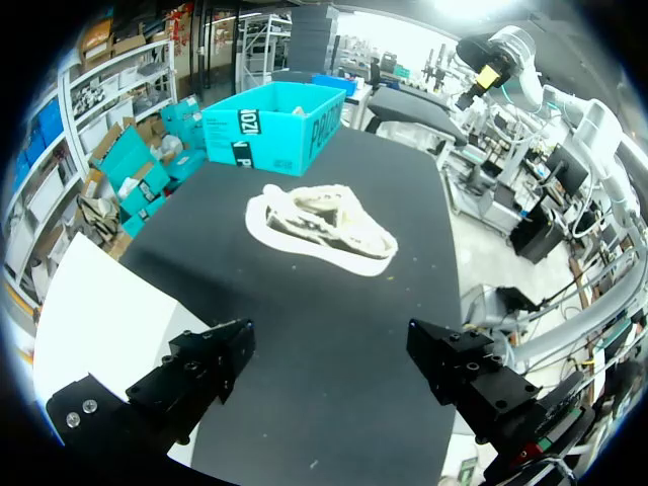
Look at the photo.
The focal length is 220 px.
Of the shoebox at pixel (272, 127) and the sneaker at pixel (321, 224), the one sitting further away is the shoebox.
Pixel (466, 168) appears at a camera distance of 2338 millimetres.
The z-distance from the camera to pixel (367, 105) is 1124 millimetres.
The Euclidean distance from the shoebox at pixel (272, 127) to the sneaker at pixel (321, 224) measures 275 millimetres.
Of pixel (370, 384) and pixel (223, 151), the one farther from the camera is pixel (223, 151).
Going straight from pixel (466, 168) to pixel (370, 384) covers 3036 millimetres.
